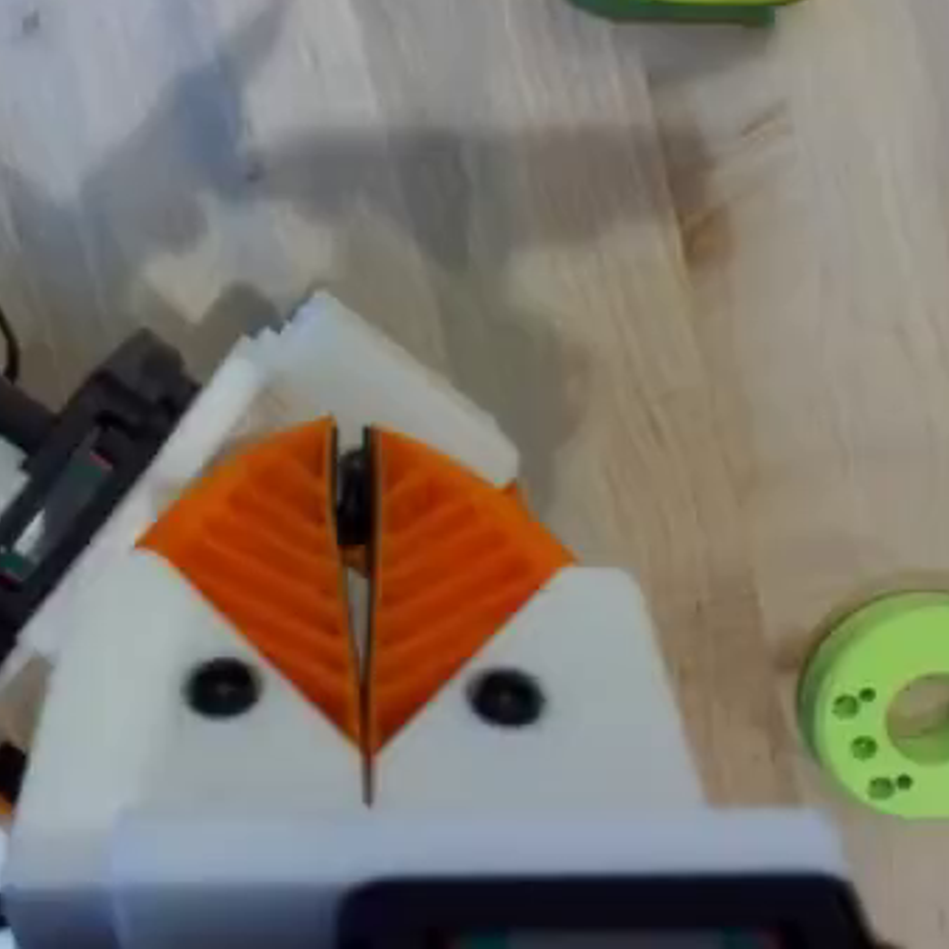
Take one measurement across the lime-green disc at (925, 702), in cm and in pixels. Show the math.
True size ≈ 8.9 cm
Opposite edges: (925, 593), (925, 818)
Apparent size = 818 - 593 = 225 px
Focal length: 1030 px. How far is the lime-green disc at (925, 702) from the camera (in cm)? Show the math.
Depth = focal length * true size / apparent size = 1030 * 8.9 / 225 = 40.7 cm
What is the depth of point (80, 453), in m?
0.186
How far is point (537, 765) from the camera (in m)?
0.115
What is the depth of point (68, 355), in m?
0.381
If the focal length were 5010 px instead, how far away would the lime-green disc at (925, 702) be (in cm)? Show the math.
Depth = focal length * true size / apparent size = 5010 * 8.9 / 225 = 198.2 cm
